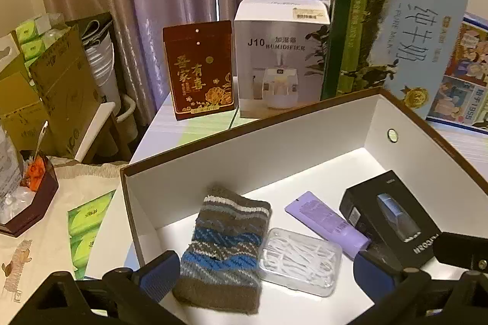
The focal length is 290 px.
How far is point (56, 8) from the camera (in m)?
1.03
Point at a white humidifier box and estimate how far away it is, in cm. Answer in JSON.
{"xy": [282, 56], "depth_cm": 38.8}
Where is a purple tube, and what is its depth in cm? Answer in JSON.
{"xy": [326, 223], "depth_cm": 33.0}
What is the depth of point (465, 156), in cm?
43.6
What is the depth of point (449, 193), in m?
0.31
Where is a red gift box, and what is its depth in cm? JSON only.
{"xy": [200, 69], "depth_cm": 41.7}
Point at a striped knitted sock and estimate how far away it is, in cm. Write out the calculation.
Pixel: (224, 249)
Edges: (190, 242), (259, 255)
Size in the image = √((259 − 190)² + (255 − 242)²) = 70 px
Real size ≈ 7.8 cm
Depth = focal length × real size ÷ size in the image = 290 × 7.8 ÷ 70 = 32.3 cm
